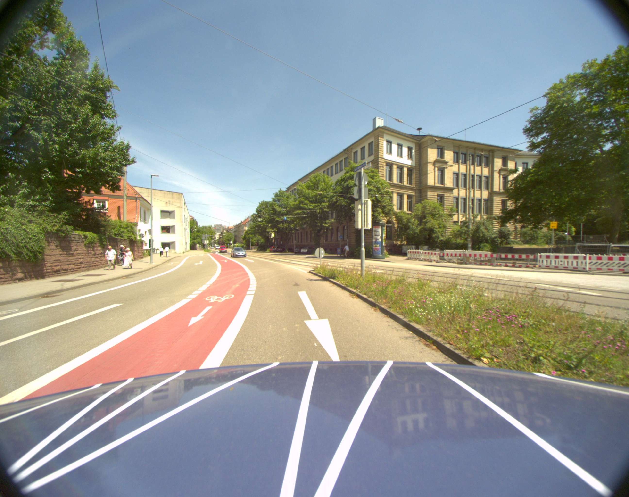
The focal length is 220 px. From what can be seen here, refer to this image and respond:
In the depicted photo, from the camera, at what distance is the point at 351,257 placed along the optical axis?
96.2 ft

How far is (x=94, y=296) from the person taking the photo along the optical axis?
27.4ft

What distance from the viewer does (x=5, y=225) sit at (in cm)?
935

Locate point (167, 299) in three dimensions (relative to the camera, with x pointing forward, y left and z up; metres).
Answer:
(7.45, 4.98, -1.64)

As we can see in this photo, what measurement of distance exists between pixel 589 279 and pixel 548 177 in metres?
17.2

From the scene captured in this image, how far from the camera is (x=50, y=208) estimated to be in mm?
13611

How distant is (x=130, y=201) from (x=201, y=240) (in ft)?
179

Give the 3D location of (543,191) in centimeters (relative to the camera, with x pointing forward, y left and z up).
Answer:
(2287, -2357, 612)

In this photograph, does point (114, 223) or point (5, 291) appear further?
point (114, 223)

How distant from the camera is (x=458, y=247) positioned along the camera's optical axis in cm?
2640

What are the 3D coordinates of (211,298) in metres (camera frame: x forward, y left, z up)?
(7.45, 3.51, -1.61)

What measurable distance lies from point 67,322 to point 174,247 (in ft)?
168

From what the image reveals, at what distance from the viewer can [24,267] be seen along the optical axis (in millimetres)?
10056

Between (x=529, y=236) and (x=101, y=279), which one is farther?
(x=529, y=236)

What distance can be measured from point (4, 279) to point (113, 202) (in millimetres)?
22549

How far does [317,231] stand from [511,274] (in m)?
29.1

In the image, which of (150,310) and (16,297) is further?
(16,297)

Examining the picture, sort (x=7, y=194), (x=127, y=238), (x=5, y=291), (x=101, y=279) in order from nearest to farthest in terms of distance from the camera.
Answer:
1. (x=5, y=291)
2. (x=101, y=279)
3. (x=7, y=194)
4. (x=127, y=238)

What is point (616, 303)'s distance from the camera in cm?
632

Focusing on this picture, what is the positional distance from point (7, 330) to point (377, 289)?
884 cm

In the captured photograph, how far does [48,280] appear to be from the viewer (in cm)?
1123

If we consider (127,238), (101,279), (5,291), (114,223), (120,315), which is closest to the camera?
(120,315)

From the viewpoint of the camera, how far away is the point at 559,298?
6.86 m
